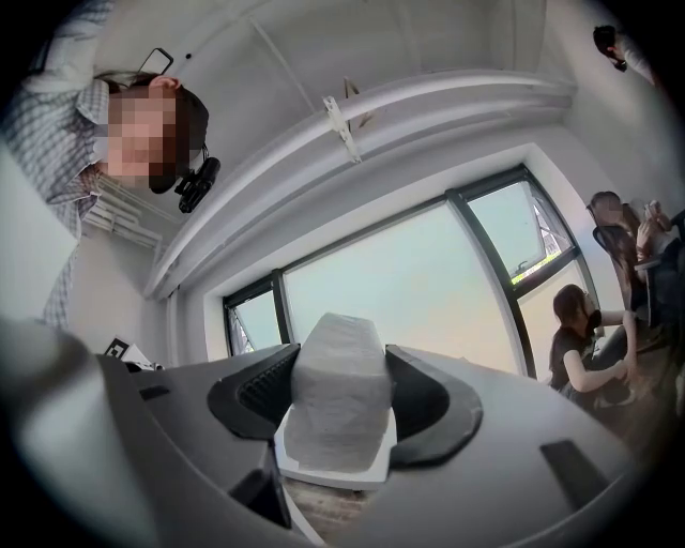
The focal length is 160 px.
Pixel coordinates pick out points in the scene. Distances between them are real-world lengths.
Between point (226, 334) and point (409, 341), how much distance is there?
184.2 centimetres

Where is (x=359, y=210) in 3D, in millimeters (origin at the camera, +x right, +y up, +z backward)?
(109, 393, -1022)

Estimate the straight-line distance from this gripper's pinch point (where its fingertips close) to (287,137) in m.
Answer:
0.947

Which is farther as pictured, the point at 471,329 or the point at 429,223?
the point at 429,223

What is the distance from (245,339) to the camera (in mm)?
1675

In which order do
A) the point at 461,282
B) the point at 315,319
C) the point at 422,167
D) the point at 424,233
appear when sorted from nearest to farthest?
1. the point at 422,167
2. the point at 461,282
3. the point at 424,233
4. the point at 315,319

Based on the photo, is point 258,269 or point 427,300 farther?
point 258,269

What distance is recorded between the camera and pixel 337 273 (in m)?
1.340

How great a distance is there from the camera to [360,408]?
6.7cm

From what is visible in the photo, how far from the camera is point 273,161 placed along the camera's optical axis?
2.386ft

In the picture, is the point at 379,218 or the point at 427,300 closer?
the point at 427,300

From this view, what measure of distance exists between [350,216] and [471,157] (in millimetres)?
948

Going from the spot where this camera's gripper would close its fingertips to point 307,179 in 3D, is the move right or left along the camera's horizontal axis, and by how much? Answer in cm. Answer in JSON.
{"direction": "left", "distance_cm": 20.8}

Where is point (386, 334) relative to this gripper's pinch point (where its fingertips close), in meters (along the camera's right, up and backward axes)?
(0.329, -0.417, -0.992)

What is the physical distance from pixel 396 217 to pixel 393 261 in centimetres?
34.3

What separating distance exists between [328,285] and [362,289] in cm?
29.8

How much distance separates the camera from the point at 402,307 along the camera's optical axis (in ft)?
3.621

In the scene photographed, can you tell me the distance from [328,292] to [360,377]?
1.275 m

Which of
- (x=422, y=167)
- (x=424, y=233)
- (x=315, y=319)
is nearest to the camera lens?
(x=422, y=167)

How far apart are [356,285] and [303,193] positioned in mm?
791

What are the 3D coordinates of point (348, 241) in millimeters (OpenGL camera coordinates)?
(47, 231, -1293)

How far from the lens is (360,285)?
4.108 ft

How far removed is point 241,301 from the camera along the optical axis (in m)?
1.567

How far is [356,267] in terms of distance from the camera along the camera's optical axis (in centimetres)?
129.2

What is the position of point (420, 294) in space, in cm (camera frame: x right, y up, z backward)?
(55.6, -18.1, -108.1)

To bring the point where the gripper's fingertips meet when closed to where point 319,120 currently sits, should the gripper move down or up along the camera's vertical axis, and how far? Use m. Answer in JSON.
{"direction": "up", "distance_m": 0.782}

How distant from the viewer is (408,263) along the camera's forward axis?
45.61 inches
